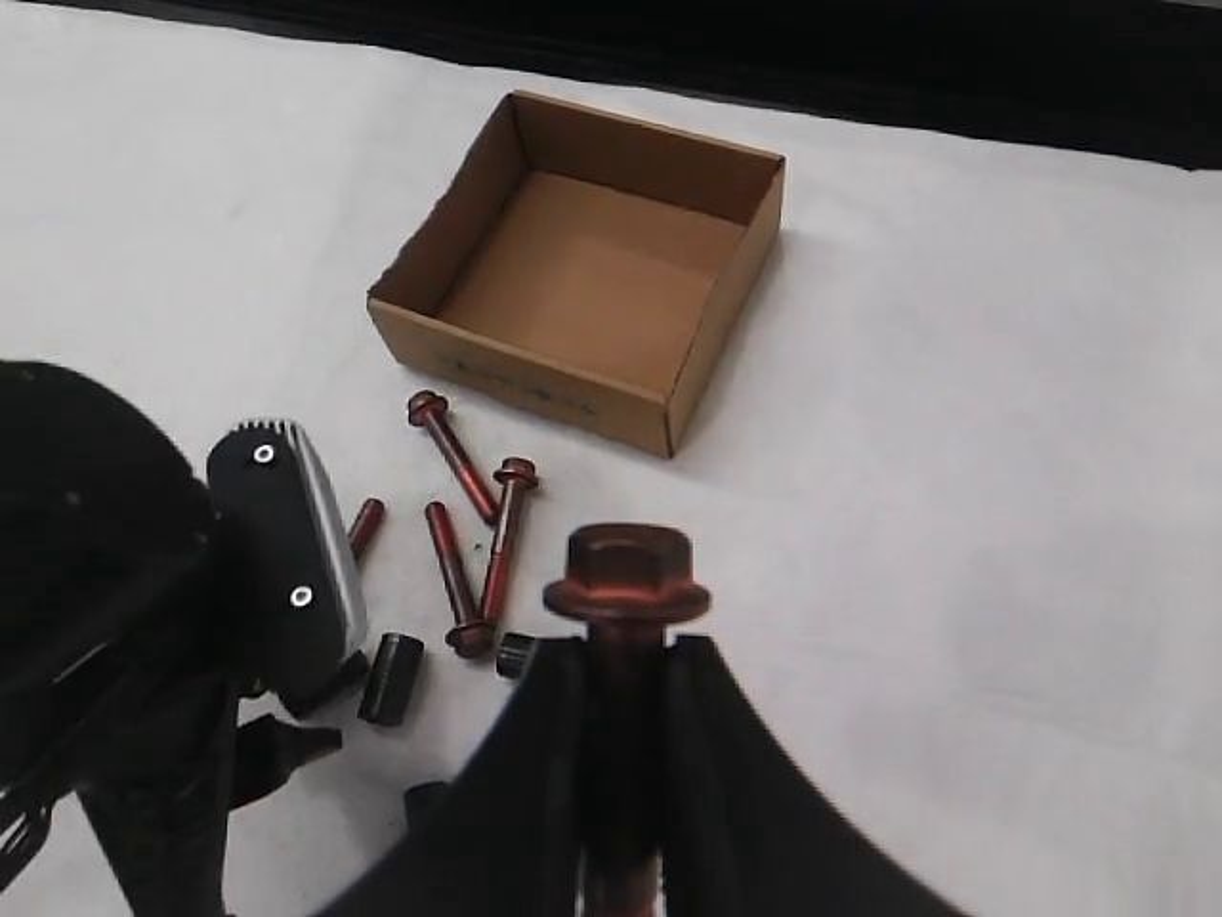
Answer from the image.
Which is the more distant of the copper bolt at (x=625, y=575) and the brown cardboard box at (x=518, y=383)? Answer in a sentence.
From the camera's viewpoint, the farther of the copper bolt at (x=625, y=575) and the brown cardboard box at (x=518, y=383) is the brown cardboard box.
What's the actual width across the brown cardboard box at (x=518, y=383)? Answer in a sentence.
Edge to edge, the brown cardboard box at (x=518, y=383) spans 15.6 centimetres.
